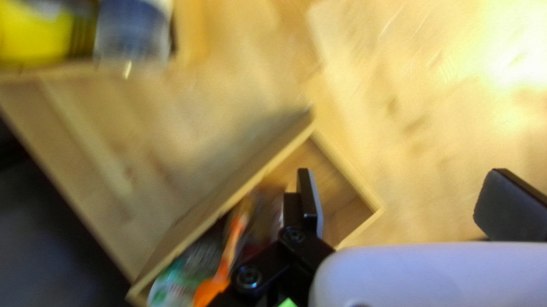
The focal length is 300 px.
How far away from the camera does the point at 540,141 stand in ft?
1.075

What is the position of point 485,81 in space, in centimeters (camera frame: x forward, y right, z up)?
(30.8, 21.9, 8.1)

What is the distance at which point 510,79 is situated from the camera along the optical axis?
1.000 feet

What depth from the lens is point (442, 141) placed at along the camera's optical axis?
0.337 metres

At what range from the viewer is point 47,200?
545 millimetres

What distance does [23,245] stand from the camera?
490mm

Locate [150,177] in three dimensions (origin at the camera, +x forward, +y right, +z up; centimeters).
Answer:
(39.2, -15.8, -2.2)

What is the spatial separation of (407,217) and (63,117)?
446 mm

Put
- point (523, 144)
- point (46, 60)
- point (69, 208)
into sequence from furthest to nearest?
point (69, 208), point (523, 144), point (46, 60)

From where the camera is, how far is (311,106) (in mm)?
335

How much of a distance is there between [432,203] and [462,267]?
1.095 feet

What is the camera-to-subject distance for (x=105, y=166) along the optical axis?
0.391m

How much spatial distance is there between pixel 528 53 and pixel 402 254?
33.2 cm

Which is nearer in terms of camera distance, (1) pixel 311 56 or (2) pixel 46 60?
(2) pixel 46 60

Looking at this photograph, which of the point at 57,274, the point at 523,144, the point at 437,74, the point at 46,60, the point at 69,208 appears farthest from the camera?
the point at 69,208

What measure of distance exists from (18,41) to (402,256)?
0.274 m

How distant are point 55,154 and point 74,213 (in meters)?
0.244

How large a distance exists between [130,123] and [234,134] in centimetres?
12.6

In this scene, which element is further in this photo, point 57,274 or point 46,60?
point 57,274

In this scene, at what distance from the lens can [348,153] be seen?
35.3 centimetres

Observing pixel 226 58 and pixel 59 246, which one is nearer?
pixel 226 58

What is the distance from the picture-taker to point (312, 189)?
128mm

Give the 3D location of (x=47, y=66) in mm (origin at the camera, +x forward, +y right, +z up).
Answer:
(242, -181, 76)
